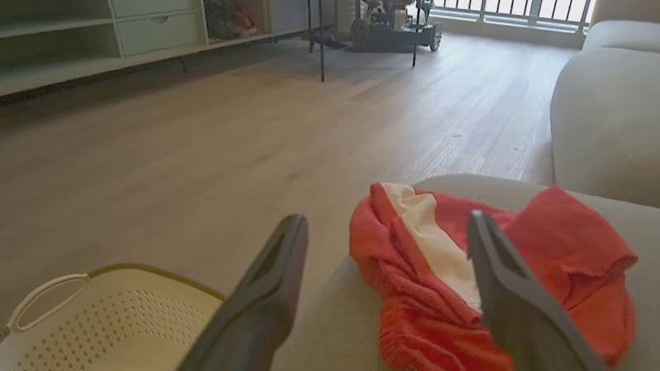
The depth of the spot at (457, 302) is 24.9 centimeters.
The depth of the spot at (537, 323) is 6.7 centimeters.
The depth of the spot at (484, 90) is 185.5 centimeters.
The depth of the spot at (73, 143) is 143.0 centimeters.
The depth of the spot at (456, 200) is 37.5 centimeters.
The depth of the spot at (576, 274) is 26.9 centimeters.
